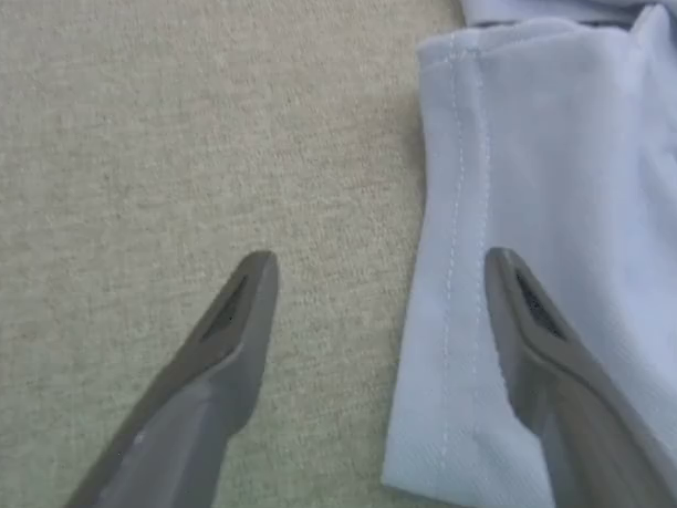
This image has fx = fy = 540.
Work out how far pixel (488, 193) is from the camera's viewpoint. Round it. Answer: The depth is 5 inches.
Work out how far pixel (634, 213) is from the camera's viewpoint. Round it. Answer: The depth is 5 inches.
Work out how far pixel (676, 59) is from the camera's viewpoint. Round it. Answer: The depth is 6 inches.
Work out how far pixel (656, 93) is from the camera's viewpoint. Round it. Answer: The depth is 5 inches.
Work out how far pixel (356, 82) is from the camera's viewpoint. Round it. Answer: The depth is 7 inches.
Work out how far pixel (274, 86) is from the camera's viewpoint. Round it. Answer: The depth is 7 inches.
